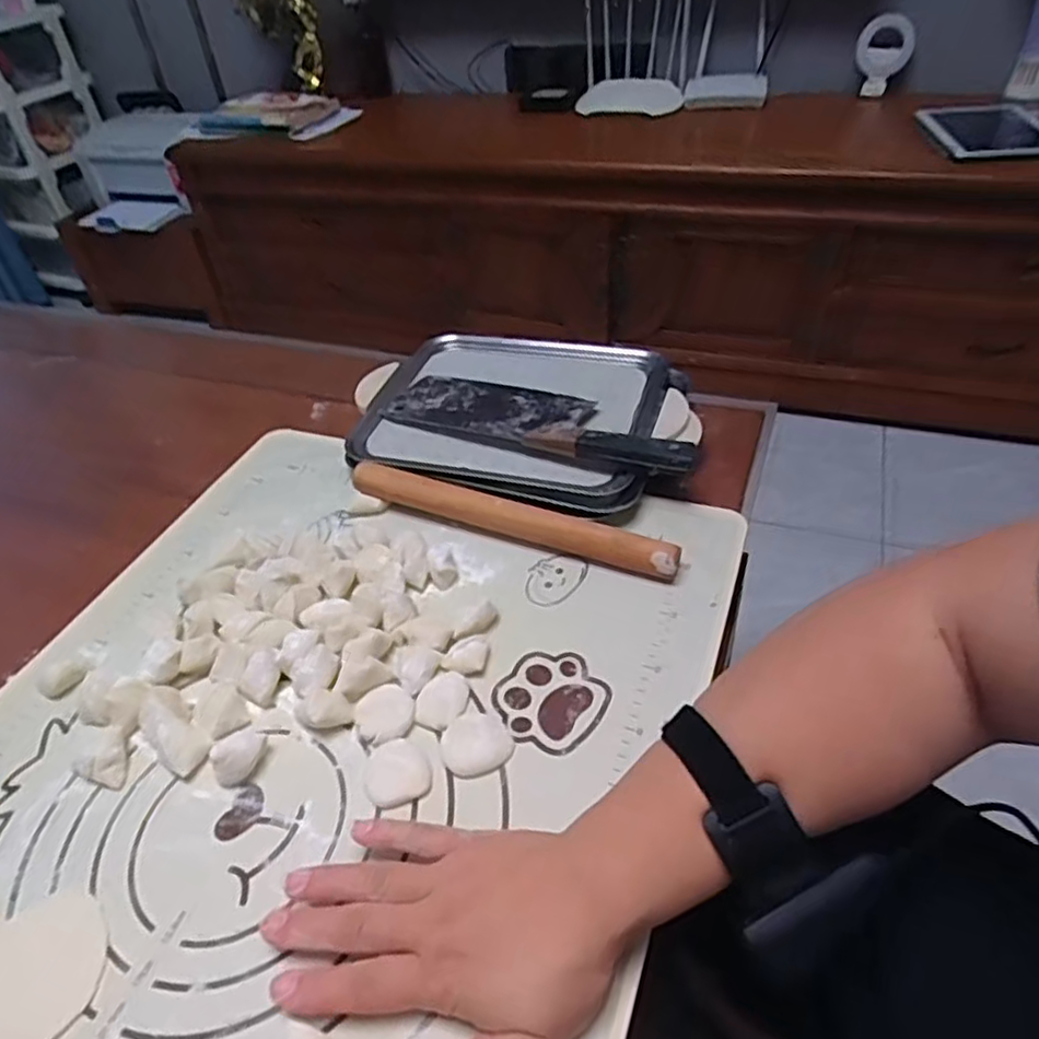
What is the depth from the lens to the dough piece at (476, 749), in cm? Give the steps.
Edge pixels: (439, 745), (514, 745)
Actual size parallel to the image plane ~ 4.4 cm
Apparent size = 514 - 439 = 75 px
Focal length ~ 740 px
Distance from the camera = focal length * actual size / apparent size = 740 * 4.4 / 75 = 43.4 cm
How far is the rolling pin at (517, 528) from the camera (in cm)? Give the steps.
Edge pixels: (351, 474), (678, 566)
Actual size parallel to the image plane ~ 26.3 cm
Apparent size = sqrt((678 - 351)**2 + (566 - 474)**2) = 340 px
Distance from the camera = focal length * actual size / apparent size = 740 * 26.3 / 340 = 57.2 cm
